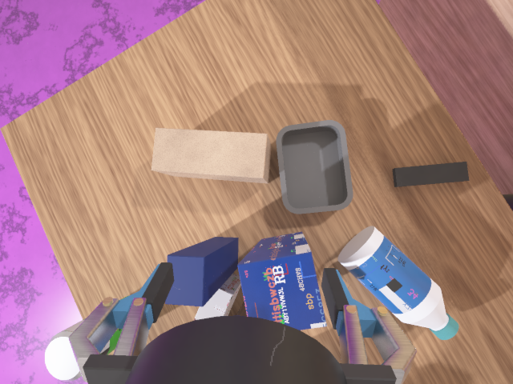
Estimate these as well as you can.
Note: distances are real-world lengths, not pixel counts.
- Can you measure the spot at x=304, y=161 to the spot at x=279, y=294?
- 23 centimeters
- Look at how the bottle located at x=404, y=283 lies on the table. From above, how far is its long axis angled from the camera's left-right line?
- 44 deg
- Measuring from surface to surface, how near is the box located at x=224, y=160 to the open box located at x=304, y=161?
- 1 centimeter
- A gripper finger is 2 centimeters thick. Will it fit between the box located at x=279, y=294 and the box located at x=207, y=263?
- yes
